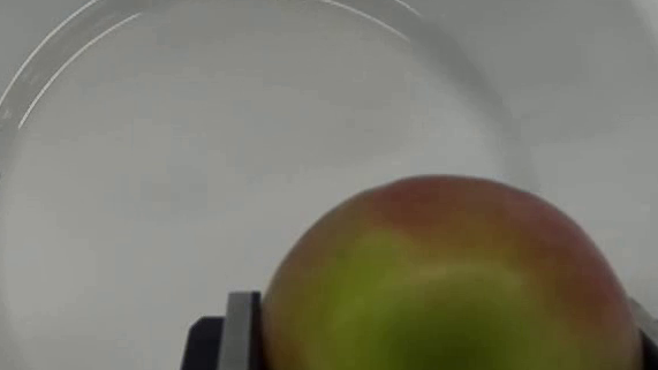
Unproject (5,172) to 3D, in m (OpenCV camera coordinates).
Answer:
(-0.102, -0.004, 0.243)

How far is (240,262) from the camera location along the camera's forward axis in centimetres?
24.1

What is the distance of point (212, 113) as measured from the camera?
0.239 meters

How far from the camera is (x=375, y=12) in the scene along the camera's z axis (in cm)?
23.2

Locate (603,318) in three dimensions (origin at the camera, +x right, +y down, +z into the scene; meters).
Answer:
(0.046, 0.023, 0.137)

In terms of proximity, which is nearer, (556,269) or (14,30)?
(556,269)

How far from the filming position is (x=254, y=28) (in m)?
0.236

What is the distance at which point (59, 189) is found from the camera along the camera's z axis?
9.57 inches

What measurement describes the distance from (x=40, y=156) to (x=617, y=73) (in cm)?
16.9

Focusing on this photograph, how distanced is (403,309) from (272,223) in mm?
113

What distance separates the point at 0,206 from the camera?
244mm

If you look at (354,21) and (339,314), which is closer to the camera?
(339,314)

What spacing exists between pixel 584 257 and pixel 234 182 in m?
0.123

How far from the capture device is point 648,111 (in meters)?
0.216

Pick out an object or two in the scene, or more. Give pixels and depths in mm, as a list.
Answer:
- apple (454, 341): 131 mm
- white plate (211, 159): 240 mm

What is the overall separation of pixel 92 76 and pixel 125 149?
0.024 m

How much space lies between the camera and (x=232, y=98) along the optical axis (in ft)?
0.781

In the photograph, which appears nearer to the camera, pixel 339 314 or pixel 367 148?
pixel 339 314
